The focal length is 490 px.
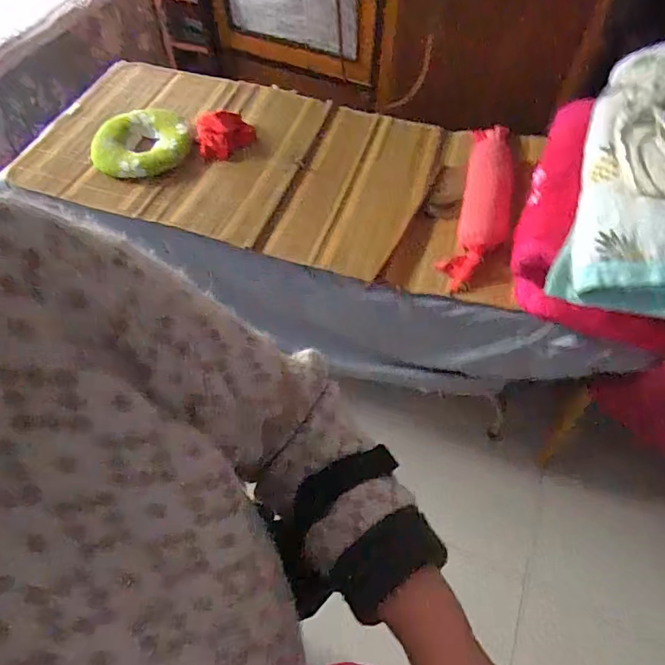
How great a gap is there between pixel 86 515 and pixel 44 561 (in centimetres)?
1.9

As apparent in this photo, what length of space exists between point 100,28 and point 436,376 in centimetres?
154.0

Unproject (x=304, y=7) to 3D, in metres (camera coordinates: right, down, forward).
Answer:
(-0.072, -0.852, 1.279)

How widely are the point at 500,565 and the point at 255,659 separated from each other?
4.619 ft

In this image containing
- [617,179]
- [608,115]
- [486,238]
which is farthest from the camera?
[486,238]

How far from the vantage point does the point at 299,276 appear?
1.102 metres

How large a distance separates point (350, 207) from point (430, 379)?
1.682 ft

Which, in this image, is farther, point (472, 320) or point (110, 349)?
point (472, 320)

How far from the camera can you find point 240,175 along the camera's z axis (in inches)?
48.05

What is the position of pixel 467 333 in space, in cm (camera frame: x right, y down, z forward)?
(30.0, 0.1, 108.2)

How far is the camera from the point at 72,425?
0.181 meters

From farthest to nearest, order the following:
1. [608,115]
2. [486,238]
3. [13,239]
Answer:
[486,238]
[608,115]
[13,239]

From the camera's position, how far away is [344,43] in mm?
1373

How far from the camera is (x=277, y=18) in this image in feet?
4.424

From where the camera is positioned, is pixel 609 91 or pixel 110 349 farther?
pixel 609 91

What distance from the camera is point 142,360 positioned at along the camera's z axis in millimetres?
212

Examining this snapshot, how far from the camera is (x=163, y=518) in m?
0.209

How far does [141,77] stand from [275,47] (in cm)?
41.1

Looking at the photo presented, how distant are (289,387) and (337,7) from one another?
1.279m

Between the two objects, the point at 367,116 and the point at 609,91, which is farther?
the point at 367,116

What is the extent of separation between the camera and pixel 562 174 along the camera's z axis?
101.8 cm

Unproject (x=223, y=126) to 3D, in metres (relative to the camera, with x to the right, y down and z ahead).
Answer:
(-0.267, -0.506, 1.211)

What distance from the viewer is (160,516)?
0.682 feet
